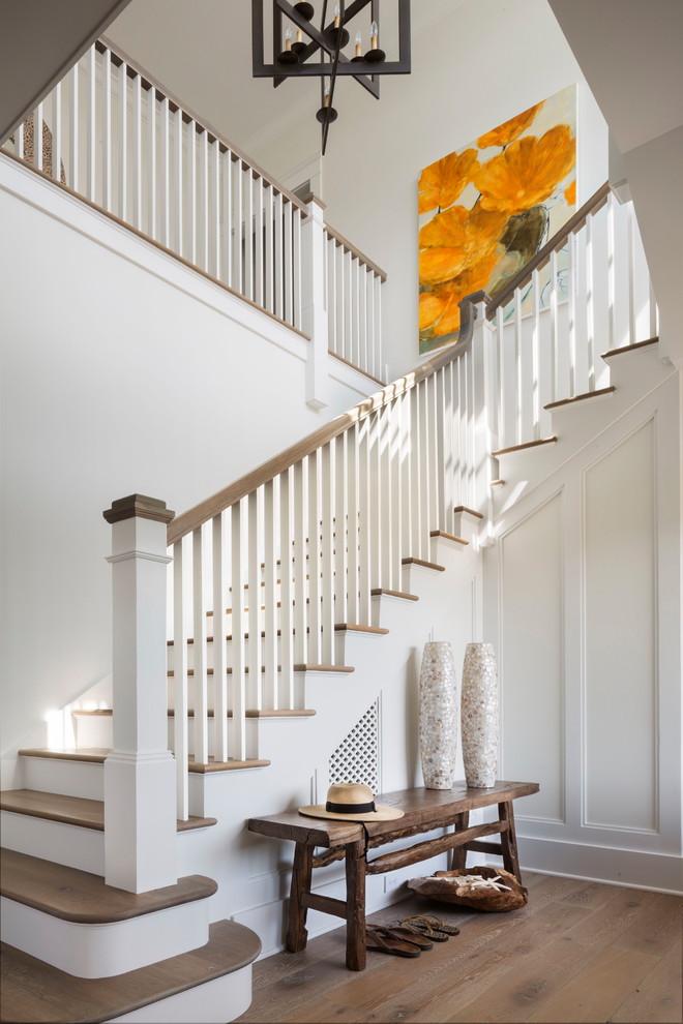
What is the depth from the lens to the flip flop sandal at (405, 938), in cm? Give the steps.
Opposite edges: (384, 928), (432, 947)
Physical size across the view ≈ 16.9 cm
Size in the image = √((432 − 384)² + (947 − 928)²) = 52 px
Focal length ≈ 800 px
Depth = focal length × physical size ÷ size in the image = 800 × 16.9 ÷ 52 = 260.0 cm
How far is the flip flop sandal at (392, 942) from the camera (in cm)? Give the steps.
Opposite edges: (365, 938), (421, 950)
Physical size across the view ≈ 18.2 cm
Size in the image = √((421 − 365)² + (950 − 938)²) = 57 px
Depth = focal length × physical size ÷ size in the image = 800 × 18.2 ÷ 57 = 255.4 cm
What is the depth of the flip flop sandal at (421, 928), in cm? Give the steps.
Opposite edges: (399, 921), (446, 941)
Physical size across the view ≈ 17.4 cm
Size in the image = √((446 − 399)² + (941 − 921)²) = 51 px
Depth = focal length × physical size ÷ size in the image = 800 × 17.4 ÷ 51 = 272.9 cm
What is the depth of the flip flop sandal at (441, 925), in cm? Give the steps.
Opposite edges: (420, 917), (459, 933)
Physical size across the view ≈ 14.7 cm
Size in the image = √((459 − 420)² + (933 − 917)²) = 42 px
Depth = focal length × physical size ÷ size in the image = 800 × 14.7 ÷ 42 = 280.0 cm
